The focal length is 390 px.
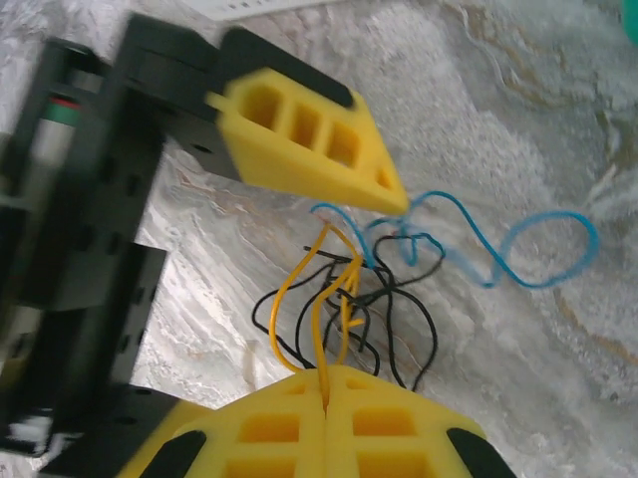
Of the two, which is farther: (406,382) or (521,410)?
(406,382)

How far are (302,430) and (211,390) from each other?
16.7cm

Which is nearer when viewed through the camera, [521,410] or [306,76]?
[306,76]

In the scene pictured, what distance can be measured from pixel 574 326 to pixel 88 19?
0.501m

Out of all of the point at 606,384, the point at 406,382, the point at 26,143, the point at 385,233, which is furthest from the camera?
the point at 385,233

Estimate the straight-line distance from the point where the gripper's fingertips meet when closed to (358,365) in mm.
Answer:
94

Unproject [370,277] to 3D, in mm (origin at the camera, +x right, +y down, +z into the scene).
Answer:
(25, 19, 192)

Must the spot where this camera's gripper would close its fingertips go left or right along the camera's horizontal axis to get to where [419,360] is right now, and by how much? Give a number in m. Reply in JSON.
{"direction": "right", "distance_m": 0.043}

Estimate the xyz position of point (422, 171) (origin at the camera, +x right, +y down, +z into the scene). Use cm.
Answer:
(5.1, -3.4, 19.6)

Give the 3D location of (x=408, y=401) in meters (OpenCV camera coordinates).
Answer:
(0.016, 0.030, 0.072)

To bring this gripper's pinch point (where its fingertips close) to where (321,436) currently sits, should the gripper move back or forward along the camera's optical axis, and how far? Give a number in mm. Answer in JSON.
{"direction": "back", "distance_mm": 31}

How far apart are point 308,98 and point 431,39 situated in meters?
0.151

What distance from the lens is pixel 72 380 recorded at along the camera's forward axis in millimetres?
104

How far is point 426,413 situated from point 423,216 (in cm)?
13.3

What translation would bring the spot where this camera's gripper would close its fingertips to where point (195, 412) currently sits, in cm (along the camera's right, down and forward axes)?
(-4.3, 2.3, 3.7)

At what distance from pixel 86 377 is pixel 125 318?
20mm

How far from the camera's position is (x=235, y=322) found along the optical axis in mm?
219

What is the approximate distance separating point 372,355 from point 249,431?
0.118m

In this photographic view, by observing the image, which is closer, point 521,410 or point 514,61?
point 521,410

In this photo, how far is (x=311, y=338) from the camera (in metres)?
0.196

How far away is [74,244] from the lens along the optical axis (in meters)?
0.085

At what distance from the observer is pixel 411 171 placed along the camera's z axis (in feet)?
0.653

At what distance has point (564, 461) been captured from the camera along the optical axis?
0.141m

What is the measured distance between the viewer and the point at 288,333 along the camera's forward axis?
0.665 ft

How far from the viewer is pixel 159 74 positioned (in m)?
0.088

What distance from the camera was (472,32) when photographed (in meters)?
0.206

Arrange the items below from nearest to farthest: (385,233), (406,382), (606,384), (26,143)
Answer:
1. (26,143)
2. (606,384)
3. (406,382)
4. (385,233)
